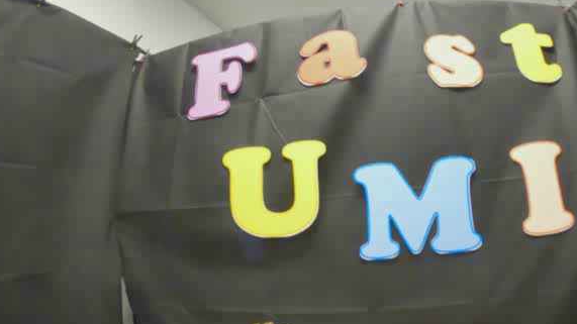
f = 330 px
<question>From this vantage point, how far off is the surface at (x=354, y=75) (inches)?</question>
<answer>42.1 inches</answer>
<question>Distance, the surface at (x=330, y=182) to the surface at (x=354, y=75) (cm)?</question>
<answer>43.2 centimetres</answer>
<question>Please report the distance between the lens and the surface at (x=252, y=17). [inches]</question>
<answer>113.6 inches</answer>
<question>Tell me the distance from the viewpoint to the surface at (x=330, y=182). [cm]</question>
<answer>100.4 centimetres</answer>
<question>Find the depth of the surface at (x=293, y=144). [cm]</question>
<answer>107.1 centimetres</answer>
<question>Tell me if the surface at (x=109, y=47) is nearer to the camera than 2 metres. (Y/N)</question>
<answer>Y</answer>
